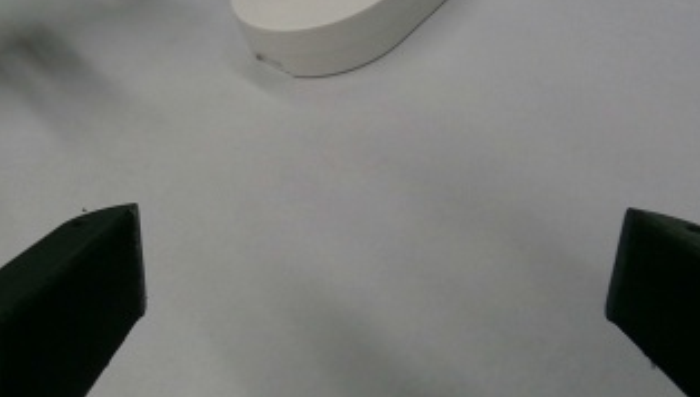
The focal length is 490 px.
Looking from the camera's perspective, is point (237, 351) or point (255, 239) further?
point (255, 239)

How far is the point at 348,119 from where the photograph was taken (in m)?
0.222

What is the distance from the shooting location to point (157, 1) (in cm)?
33.5

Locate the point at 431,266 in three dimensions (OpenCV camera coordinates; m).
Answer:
(0.028, 0.024, 0.172)

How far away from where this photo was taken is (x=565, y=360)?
146 millimetres

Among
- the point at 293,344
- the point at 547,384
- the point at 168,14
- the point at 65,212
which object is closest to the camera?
the point at 547,384

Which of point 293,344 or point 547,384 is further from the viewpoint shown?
point 293,344

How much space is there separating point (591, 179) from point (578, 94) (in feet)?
0.139

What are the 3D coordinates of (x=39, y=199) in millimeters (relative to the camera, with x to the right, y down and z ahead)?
(-161, 1, 241)

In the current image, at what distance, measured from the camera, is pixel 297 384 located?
15.9 centimetres

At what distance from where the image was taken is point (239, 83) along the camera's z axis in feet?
0.842

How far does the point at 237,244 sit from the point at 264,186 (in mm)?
29

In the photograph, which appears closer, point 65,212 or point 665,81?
point 665,81

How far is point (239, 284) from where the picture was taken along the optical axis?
0.610ft

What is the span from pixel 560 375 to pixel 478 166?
8.0 centimetres

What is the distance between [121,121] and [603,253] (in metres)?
0.240

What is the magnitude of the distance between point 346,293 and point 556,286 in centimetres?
6.9

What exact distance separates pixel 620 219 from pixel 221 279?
144 mm

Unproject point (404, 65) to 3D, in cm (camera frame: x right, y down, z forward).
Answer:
(2.6, -6.4, 23.3)

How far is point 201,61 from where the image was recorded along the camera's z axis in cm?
27.7

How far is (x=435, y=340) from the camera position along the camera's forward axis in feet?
0.516

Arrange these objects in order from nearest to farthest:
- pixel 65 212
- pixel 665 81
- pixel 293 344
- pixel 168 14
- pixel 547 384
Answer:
pixel 547 384, pixel 293 344, pixel 665 81, pixel 65 212, pixel 168 14

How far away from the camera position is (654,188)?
0.555ft
